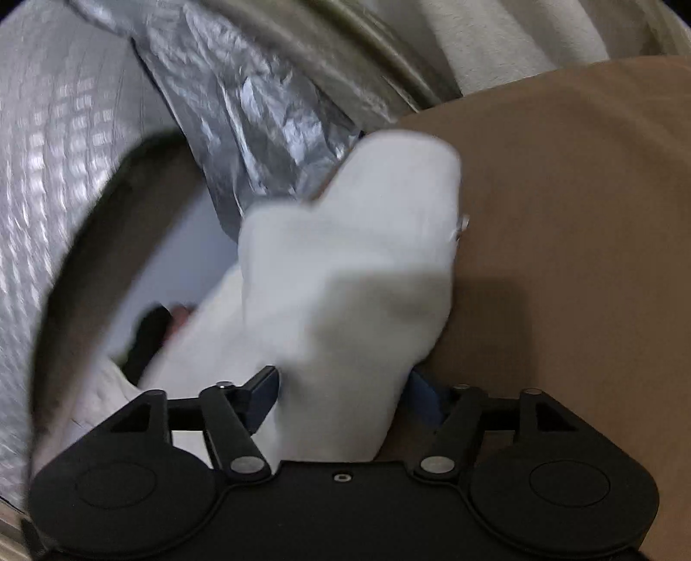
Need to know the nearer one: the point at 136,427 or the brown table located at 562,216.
point at 136,427
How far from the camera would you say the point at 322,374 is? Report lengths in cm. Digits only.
12.5
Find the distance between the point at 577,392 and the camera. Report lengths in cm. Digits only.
9.5
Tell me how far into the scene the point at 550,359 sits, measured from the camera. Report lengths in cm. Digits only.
11.1
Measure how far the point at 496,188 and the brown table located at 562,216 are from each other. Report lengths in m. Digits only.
0.057
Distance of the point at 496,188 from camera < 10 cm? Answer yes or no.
No
